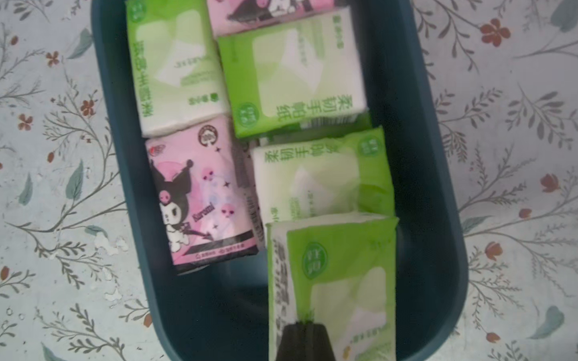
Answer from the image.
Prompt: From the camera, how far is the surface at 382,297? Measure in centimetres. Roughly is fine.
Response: 11cm.

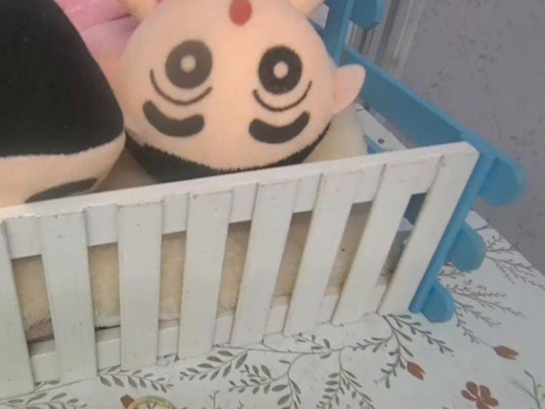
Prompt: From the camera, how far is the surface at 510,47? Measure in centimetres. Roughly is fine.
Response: 41cm.

